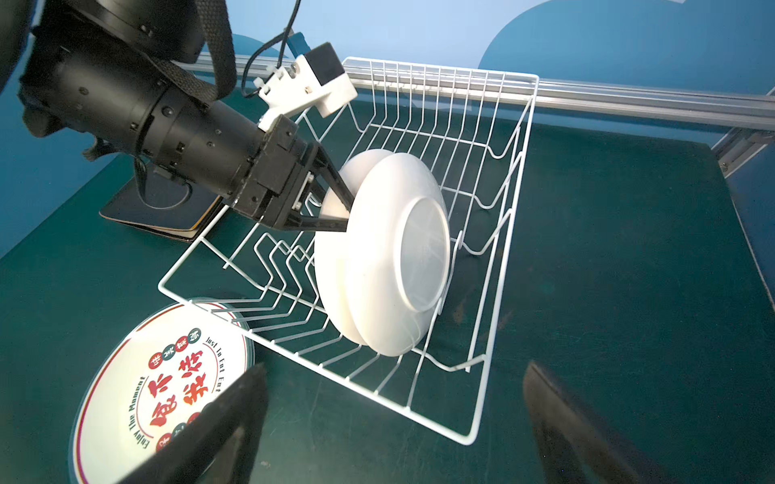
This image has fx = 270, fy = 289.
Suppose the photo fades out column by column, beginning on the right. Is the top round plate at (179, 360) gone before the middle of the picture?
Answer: no
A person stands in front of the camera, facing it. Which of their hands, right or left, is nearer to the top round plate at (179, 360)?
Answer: right
